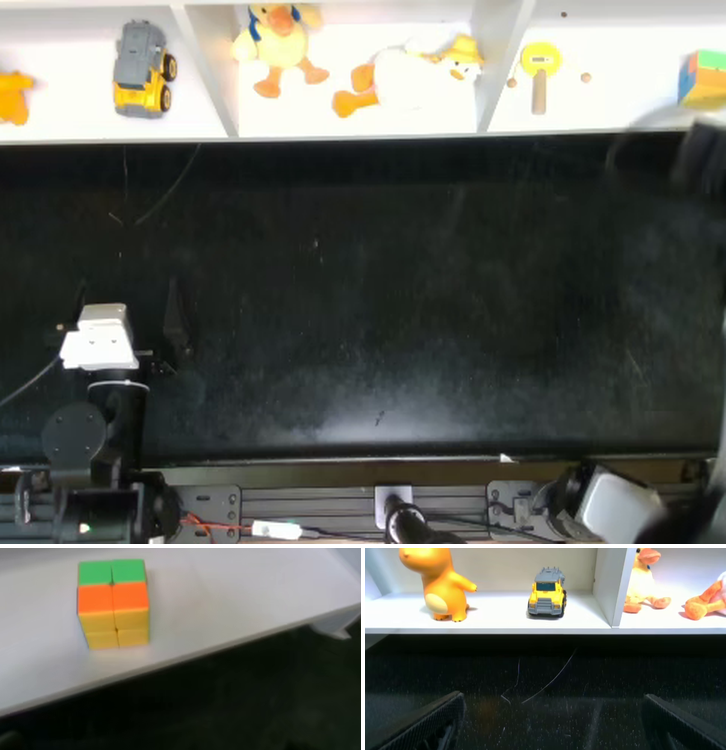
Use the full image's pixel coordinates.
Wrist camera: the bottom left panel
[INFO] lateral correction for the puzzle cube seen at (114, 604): left: 2.9 centimeters
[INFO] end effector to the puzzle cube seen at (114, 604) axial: 10.9 centimeters
